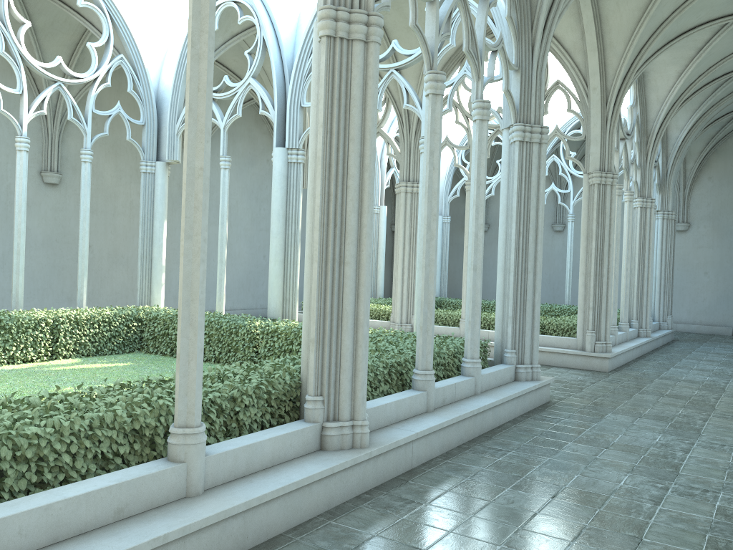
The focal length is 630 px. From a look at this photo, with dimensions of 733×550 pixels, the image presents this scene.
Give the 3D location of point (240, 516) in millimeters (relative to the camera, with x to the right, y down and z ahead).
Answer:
(-821, 1571, 4127)

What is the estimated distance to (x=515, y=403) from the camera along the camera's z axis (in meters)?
8.37

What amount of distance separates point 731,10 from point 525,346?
9754mm

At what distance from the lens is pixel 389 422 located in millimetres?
6262

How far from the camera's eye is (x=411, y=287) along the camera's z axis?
15.6 meters

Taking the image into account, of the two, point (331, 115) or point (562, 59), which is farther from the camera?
point (562, 59)

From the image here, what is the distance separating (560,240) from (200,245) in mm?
24019

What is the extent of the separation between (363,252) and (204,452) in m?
2.11

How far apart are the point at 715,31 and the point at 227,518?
50.9 ft

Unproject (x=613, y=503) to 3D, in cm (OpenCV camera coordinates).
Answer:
(208, 192, 533)

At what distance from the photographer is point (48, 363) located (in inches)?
426

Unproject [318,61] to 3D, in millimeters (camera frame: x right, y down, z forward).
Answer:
(-426, -1879, 5600)

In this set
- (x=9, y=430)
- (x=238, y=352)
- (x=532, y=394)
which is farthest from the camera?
(x=238, y=352)

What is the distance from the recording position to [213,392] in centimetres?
496

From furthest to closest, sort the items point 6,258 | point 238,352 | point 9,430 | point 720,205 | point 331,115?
point 720,205 > point 6,258 > point 238,352 > point 331,115 > point 9,430

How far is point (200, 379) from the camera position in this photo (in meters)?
4.20

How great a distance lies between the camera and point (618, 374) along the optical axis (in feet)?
41.3

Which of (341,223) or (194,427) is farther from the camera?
(341,223)

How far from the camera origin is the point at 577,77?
1314 cm

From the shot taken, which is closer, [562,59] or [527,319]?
[527,319]

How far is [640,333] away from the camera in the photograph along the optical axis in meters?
16.9

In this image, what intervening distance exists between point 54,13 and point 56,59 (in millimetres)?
3528

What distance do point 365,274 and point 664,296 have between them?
56.4 ft
